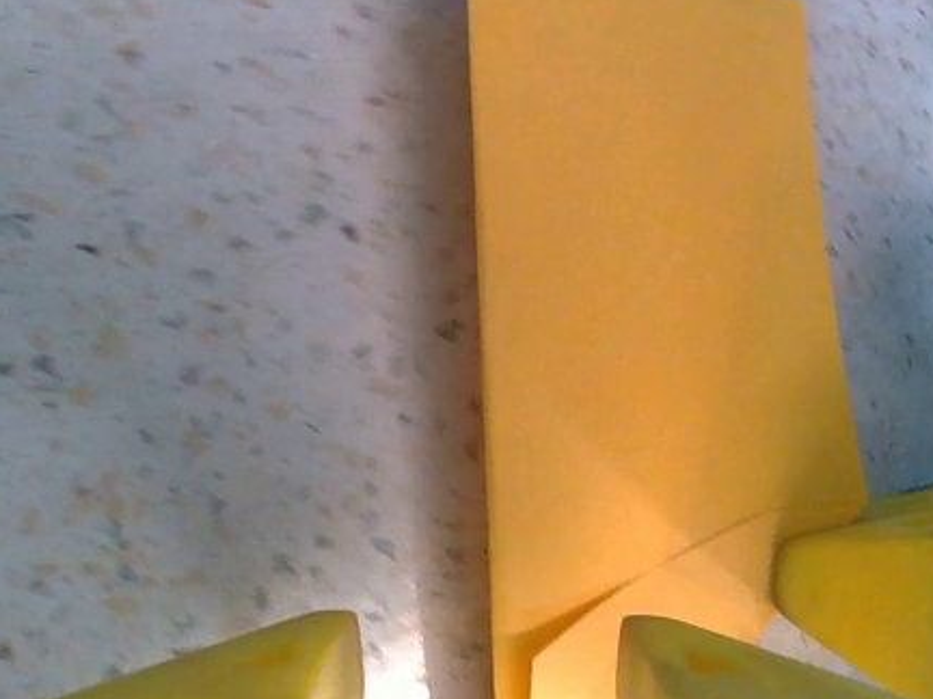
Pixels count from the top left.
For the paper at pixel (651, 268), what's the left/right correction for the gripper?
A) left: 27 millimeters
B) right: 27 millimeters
B

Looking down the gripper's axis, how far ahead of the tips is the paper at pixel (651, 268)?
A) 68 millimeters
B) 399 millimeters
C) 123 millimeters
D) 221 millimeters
A

